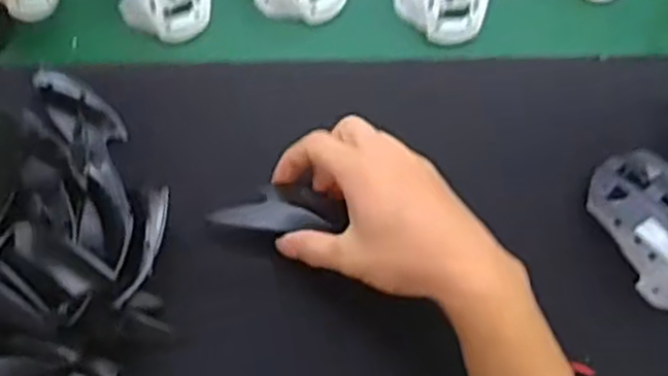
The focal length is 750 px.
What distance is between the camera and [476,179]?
1.801 feet

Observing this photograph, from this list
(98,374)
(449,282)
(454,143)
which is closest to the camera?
(449,282)

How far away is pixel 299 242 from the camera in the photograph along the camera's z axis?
450 mm

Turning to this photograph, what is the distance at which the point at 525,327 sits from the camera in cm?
40.0

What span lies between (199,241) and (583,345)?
0.911 feet

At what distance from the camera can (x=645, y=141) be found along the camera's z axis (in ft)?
1.79

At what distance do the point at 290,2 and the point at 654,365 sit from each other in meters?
0.35

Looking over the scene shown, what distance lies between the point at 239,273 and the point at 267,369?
0.07 meters

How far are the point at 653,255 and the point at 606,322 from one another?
6.9 centimetres

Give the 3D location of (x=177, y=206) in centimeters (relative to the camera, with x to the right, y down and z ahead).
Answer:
(-10.3, 1.2, 49.0)

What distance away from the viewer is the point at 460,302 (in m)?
0.40

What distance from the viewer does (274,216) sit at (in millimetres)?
469

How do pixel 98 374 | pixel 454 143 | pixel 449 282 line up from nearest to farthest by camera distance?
1. pixel 449 282
2. pixel 98 374
3. pixel 454 143

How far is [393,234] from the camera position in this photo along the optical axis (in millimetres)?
406

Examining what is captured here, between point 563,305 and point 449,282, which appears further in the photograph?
point 563,305

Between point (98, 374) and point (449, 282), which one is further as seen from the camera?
point (98, 374)

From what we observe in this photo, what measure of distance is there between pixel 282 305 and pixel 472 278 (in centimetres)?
16.4

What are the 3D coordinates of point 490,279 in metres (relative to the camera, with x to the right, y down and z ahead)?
(0.080, 0.047, 0.393)

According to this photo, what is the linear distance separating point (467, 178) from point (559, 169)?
0.214 feet

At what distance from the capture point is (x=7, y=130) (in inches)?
16.06

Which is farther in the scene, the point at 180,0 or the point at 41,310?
the point at 180,0

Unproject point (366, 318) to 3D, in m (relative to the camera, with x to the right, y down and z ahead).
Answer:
(0.022, 0.090, 0.519)

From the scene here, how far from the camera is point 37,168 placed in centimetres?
43.5
